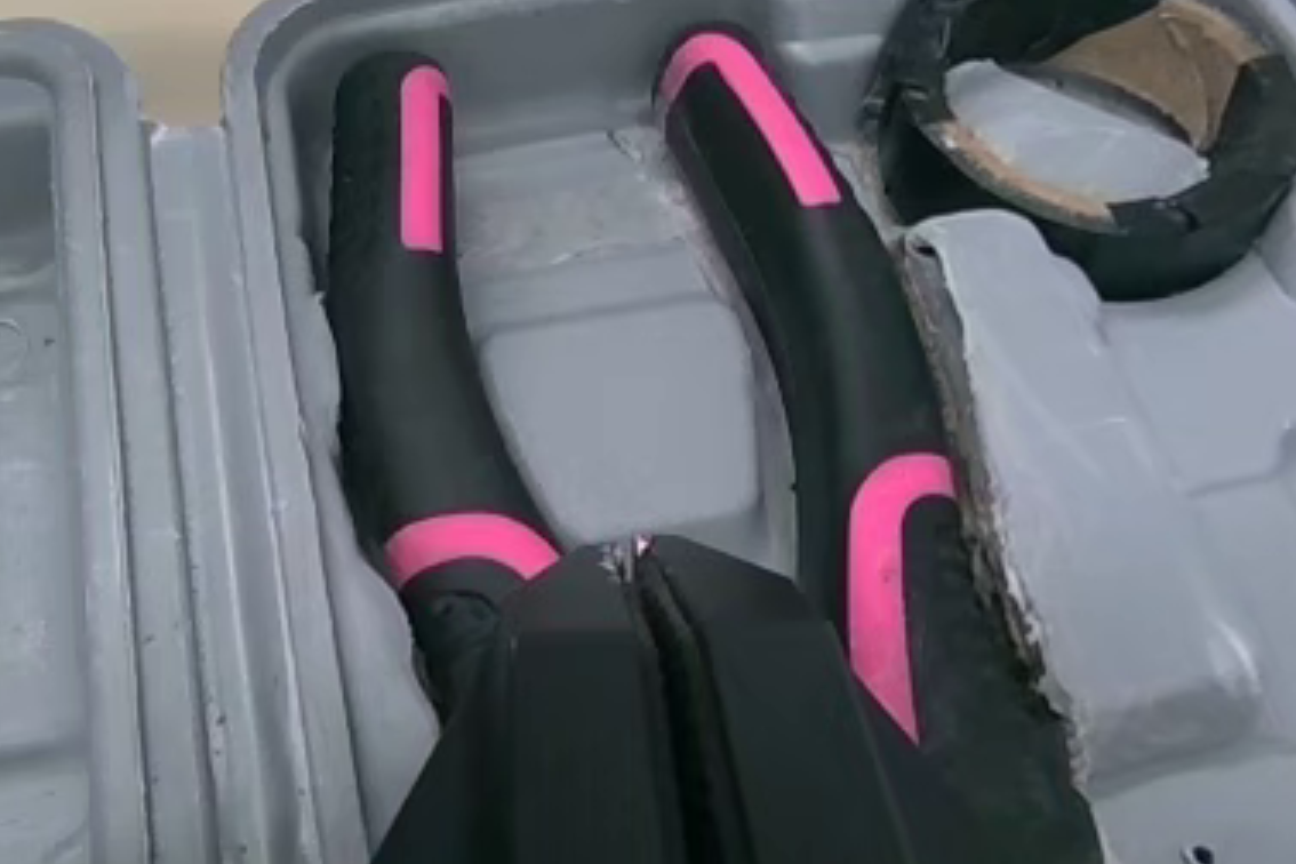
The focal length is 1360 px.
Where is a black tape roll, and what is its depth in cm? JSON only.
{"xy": [1116, 25], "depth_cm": 14.7}
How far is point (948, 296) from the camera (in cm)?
12.4
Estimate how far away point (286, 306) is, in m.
0.12
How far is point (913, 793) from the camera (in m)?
0.07
